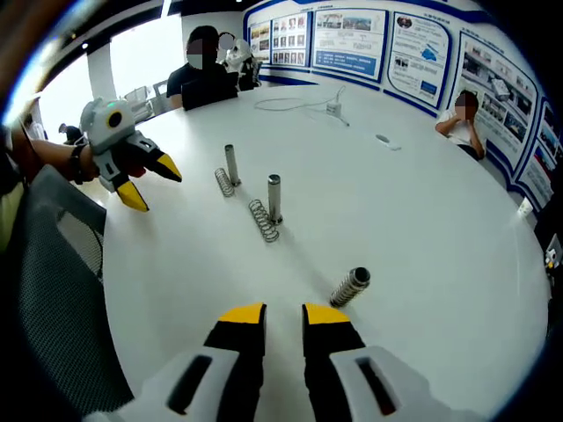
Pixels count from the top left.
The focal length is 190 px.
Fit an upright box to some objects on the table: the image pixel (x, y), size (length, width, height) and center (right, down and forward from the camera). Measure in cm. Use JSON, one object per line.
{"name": "metal pin", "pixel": [275, 216], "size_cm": [1.1, 0.9, 5.7], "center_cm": [-0.7, -0.8, 18.1]}

